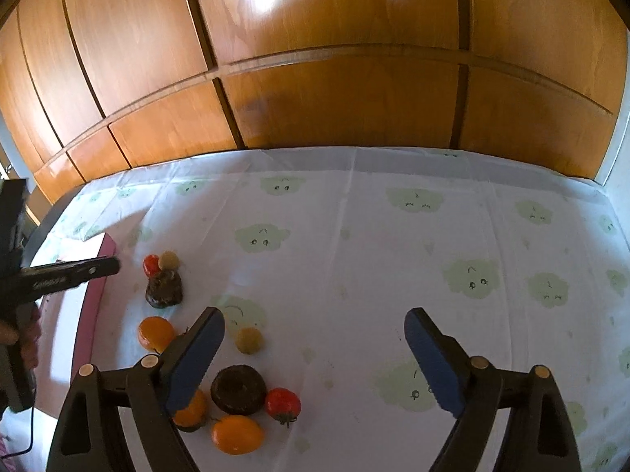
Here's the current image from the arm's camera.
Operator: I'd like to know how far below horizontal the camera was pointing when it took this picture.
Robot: Approx. 50 degrees
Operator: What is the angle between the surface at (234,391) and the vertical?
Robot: Approx. 81 degrees
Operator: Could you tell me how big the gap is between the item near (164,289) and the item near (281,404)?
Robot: Approx. 5.4 inches
